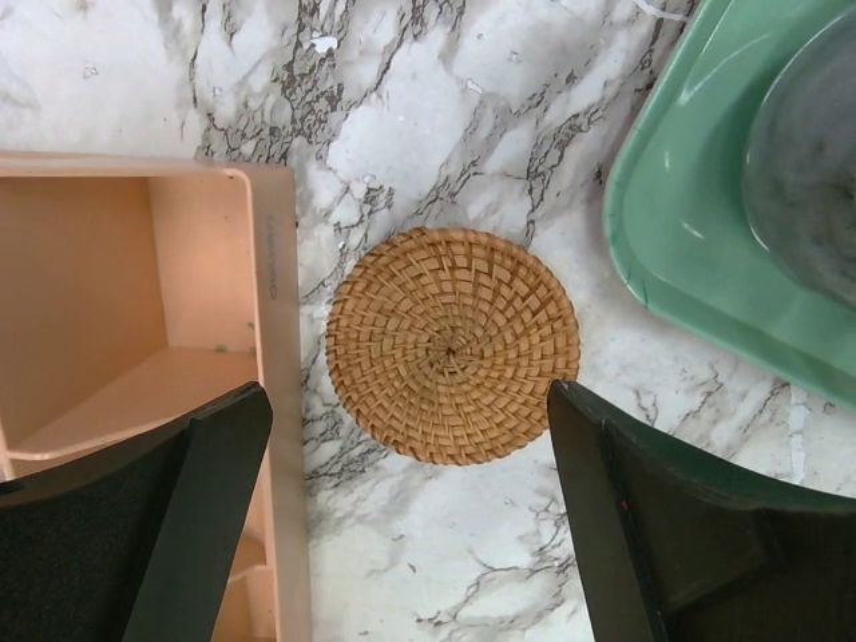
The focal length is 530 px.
> Could you estimate how far the green tray is from the camera (centimeters)?
20.1
> What width must the gripper clear to close on the woven coaster (centimeters)?
10.6
